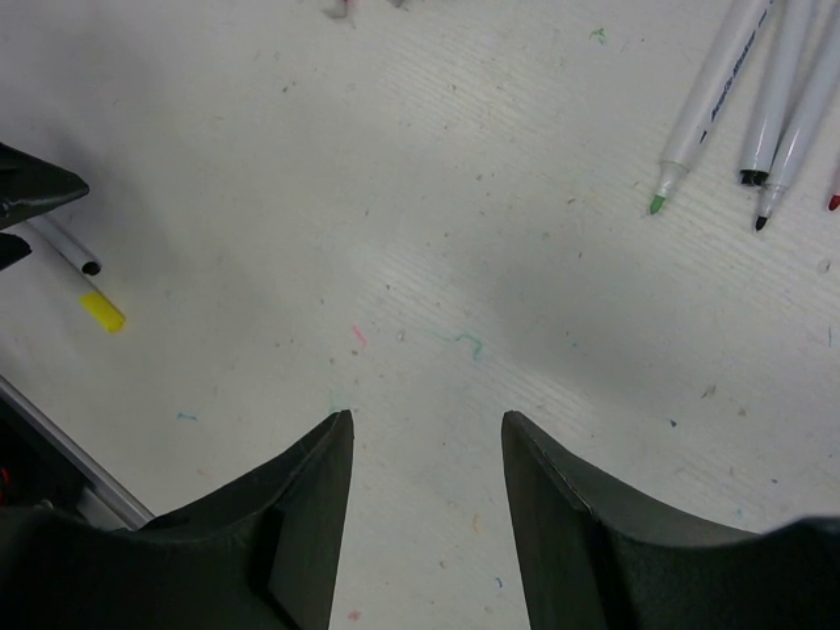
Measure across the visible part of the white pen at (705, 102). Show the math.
Actual size ≈ 1.3 cm
Edges: (690, 95), (720, 110)
Size in pixels = √((720 - 690)² + (110 - 95)²) = 34 px
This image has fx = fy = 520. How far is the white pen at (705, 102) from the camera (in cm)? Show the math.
Depth = focal length × actual size / size in pixels = 520 × 1.3 / 34 = 19.9 cm
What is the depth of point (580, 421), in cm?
24.0
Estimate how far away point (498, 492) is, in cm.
25.9
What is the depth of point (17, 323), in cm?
37.6
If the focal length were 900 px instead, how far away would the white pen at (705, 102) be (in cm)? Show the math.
Depth = focal length × actual size / size in pixels = 900 × 1.3 / 34 = 34.4 cm
